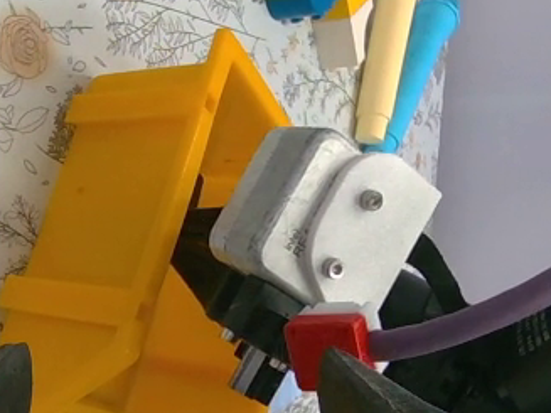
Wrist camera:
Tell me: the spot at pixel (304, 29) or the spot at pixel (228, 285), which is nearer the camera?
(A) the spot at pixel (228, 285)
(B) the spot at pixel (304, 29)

A

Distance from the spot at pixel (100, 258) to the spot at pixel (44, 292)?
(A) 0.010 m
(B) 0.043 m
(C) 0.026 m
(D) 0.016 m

C

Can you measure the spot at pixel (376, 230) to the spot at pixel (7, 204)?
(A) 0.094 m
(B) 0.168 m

B

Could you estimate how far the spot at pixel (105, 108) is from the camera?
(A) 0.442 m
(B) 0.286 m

B

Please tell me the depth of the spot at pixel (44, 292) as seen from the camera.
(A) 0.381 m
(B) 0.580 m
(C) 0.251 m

C

